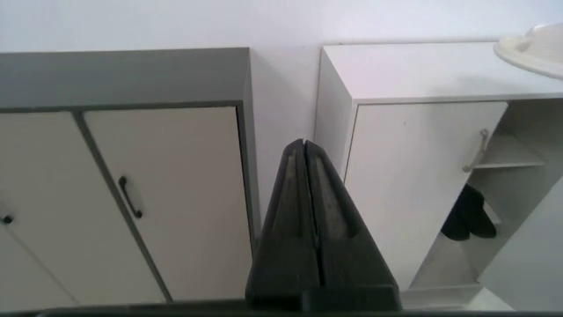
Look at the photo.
The depth of the point at (54, 31) is 0.602 metres.
In this image, the depth of the point at (325, 60) is roughly 0.615 metres.
In this image, the depth of the point at (118, 34) is roughly 0.616 metres.
A string stretched from the point at (118, 34) to the point at (537, 299) would measure 1.193 metres.
